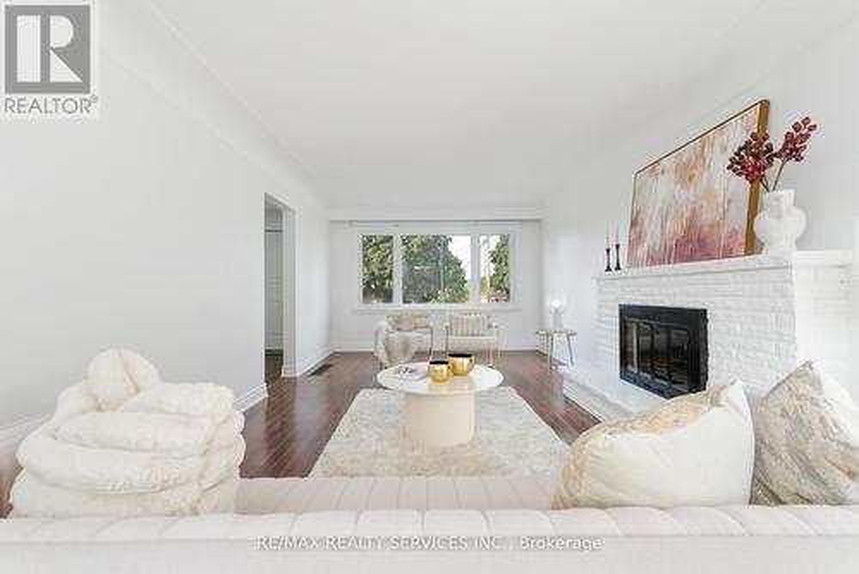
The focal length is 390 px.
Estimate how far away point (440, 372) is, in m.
2.766
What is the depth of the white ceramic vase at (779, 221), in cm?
214.3
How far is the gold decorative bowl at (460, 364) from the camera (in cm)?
296.7
